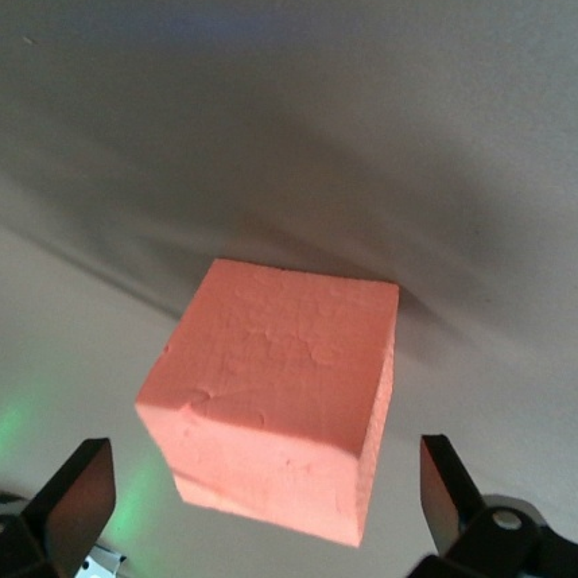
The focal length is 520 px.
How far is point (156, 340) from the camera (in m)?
0.23
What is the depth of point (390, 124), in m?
0.13
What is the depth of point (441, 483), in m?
0.12
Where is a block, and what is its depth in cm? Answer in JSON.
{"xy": [262, 403], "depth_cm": 13.6}
